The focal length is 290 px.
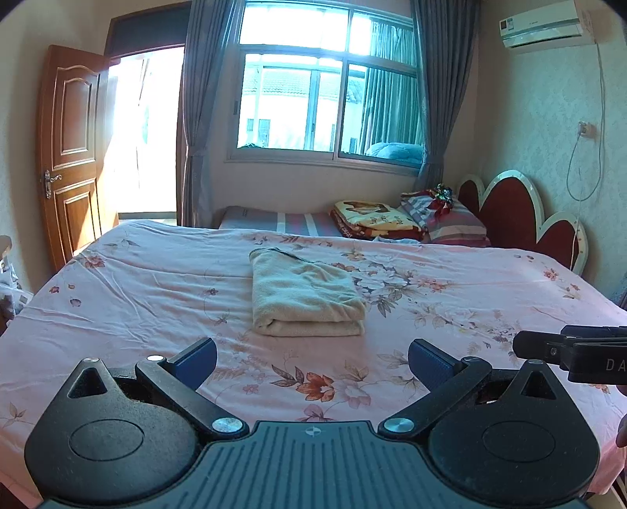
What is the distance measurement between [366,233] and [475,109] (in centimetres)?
172.4

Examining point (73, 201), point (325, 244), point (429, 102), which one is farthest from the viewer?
point (429, 102)

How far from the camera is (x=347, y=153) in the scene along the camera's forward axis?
7.962 feet

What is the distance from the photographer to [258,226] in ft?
6.34

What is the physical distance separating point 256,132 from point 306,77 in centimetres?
64.4

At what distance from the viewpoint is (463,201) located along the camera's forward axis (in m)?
2.32

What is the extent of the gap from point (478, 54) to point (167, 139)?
11.602 feet

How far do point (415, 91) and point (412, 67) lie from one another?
9.78 inches

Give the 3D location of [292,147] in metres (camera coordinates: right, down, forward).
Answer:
(-0.179, -1.048, 2.336)

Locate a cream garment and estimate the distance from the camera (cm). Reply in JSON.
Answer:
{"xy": [303, 297], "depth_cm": 53.9}

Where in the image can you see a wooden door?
(70, 152)

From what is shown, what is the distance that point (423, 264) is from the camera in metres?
0.85

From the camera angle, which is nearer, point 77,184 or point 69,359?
point 69,359

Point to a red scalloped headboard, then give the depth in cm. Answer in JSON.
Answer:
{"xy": [521, 215], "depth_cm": 161.7}

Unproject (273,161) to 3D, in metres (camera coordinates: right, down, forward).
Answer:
(-0.317, -0.871, 2.205)

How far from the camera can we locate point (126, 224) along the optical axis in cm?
82.3

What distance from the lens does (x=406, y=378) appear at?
435 mm

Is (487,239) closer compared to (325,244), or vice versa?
(325,244)

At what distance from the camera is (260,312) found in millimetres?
500

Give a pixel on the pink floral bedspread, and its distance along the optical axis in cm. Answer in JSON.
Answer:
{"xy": [137, 289], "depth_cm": 55.6}

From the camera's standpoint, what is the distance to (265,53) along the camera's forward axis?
1.86 meters
